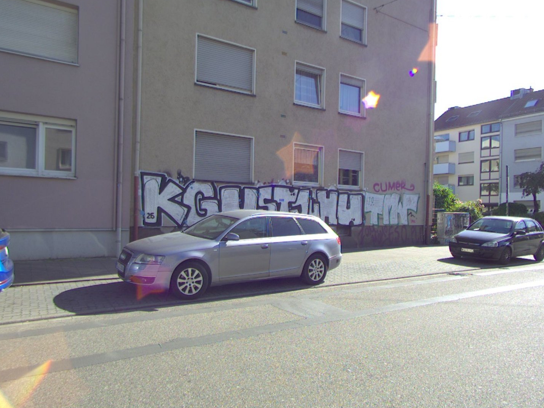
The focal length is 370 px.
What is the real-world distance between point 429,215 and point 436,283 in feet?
43.8

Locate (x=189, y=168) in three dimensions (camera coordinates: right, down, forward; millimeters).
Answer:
(-2462, -1012, 10960)

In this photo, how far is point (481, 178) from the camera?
48263mm

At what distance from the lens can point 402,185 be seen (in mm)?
16526

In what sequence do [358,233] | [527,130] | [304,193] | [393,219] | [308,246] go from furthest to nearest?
[527,130] → [393,219] → [358,233] → [304,193] → [308,246]

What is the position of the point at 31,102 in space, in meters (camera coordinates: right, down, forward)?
(-5.77, -2.34, 8.57)

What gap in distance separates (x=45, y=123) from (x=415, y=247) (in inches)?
510

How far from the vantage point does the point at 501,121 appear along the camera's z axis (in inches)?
1826

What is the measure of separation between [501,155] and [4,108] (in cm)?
5042

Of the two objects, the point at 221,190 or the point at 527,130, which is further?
the point at 527,130

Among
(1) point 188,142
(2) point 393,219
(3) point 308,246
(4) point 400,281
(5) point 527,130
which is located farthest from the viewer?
(5) point 527,130

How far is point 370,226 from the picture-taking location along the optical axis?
15488 mm

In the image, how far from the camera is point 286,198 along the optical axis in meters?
13.0

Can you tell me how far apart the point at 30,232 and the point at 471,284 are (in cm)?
1004

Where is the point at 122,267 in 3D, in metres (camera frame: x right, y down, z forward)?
(-2.48, 1.01, 6.04)

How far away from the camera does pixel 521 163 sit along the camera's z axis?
44.6 m

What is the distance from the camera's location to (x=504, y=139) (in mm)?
46072

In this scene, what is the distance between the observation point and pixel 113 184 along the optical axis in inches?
377

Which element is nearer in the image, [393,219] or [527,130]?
[393,219]

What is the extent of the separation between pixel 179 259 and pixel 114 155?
4.83m

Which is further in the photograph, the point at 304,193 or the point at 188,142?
the point at 304,193

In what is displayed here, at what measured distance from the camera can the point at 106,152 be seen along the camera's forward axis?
31.3 feet

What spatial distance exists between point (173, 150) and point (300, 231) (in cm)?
494
